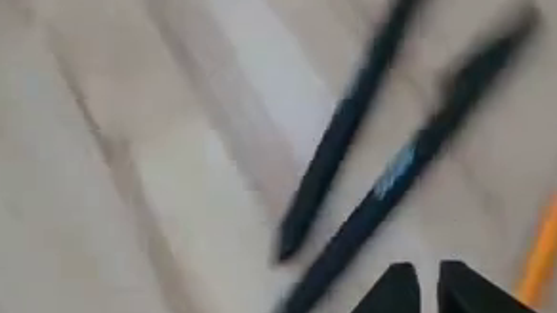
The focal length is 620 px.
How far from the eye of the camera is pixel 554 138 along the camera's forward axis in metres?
0.183

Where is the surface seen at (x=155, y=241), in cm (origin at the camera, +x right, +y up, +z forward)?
(-4.5, -3.2, 23.9)

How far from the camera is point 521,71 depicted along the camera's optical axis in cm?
19.2

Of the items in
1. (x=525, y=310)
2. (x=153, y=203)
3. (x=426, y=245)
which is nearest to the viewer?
(x=525, y=310)

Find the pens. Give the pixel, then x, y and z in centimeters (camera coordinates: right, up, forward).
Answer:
(403, 178), at (4.2, -0.7, 20.1)

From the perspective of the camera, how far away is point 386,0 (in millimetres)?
220

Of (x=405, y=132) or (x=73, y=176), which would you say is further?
(x=73, y=176)

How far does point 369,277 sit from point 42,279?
0.447 ft

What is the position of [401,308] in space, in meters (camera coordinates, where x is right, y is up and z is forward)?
(0.017, -0.021, 0.083)

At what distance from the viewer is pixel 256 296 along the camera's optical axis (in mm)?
215

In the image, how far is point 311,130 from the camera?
0.221 m

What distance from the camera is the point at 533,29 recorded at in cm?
19.4

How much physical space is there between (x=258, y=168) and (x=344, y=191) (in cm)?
3.5

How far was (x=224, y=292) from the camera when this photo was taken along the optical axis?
220 mm

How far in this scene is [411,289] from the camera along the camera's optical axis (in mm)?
91

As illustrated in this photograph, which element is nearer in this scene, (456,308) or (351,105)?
(456,308)

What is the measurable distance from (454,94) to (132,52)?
0.137 m

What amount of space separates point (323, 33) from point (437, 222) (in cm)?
8.2
